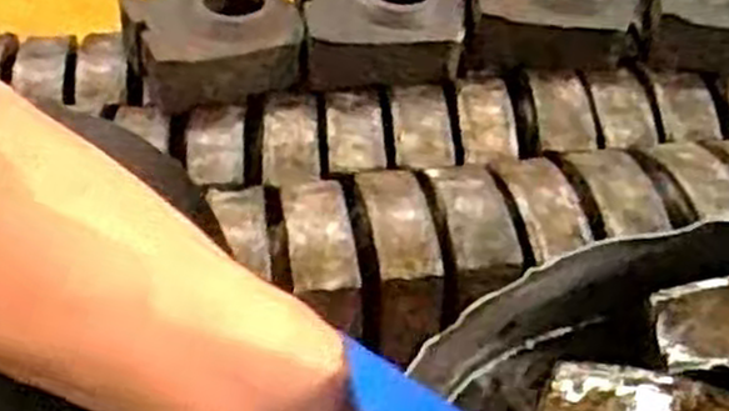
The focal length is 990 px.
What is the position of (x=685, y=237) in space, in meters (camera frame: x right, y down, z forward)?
(0.198, 0.020, 0.623)

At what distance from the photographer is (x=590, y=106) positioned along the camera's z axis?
3.698 feet

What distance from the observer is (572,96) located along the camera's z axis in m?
1.141

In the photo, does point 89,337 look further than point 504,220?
No

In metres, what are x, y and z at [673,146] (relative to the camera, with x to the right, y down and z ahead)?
(0.331, -0.063, 1.084)

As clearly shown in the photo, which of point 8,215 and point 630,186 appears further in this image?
point 630,186

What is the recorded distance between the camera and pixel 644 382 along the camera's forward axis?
0.531 m

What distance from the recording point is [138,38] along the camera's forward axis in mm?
1123

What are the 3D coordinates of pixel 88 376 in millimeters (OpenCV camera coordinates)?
(-102, 63, 363)

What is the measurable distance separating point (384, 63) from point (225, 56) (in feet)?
0.597

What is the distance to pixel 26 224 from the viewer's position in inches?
13.37

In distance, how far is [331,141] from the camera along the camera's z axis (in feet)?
3.616

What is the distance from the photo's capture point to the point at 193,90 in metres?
1.126

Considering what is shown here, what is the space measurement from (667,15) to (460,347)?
30.24 inches

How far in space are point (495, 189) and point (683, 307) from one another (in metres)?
0.462

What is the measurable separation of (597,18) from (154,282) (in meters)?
0.924

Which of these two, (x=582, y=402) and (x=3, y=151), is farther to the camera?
(x=582, y=402)

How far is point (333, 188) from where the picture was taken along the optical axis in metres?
1.025

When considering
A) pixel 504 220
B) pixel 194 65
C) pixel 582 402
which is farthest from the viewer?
pixel 194 65

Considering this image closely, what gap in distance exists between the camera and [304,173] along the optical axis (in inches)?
42.48

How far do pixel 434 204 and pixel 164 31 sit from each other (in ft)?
1.219

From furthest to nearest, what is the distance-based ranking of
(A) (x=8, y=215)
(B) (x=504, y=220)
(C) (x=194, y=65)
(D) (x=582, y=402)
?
(C) (x=194, y=65) → (B) (x=504, y=220) → (D) (x=582, y=402) → (A) (x=8, y=215)

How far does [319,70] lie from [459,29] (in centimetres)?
16.7
